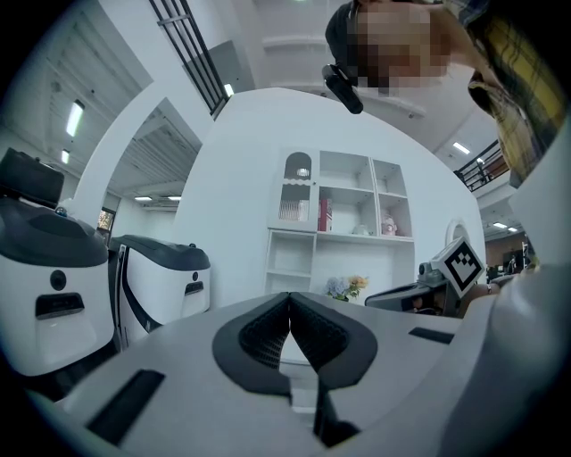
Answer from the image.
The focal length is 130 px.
Prompt: How much distance separates the camera from the point at (233, 136)?
Response: Its depth is about 1382 millimeters.

Prompt: how far away is the point at (393, 241) from the camera in this shot
Response: 750 millimeters or so.

Prompt: What's the camera depth reading for the point at (167, 161)?
Response: 1998 millimeters.

Prompt: The point at (389, 151) is how far from the camera?
Response: The depth is 1147 millimeters.

Prompt: Which has the larger distance to the camera, the point at (161, 224) or the point at (385, 228)?
Response: The farther one is the point at (161, 224).

Prompt: camera to the point at (230, 258) distance pls
Response: The depth is 1039 millimeters.

